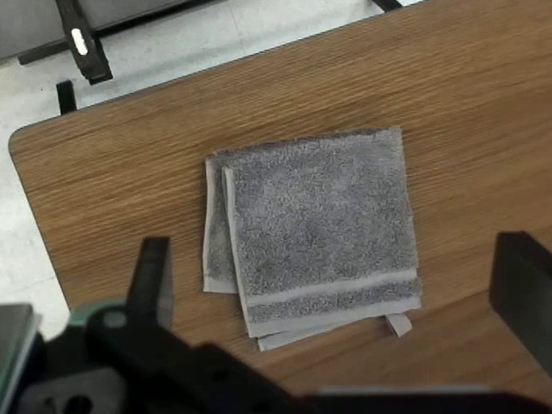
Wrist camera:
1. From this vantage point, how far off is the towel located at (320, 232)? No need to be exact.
56 centimetres
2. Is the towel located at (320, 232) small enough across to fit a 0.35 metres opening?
Yes
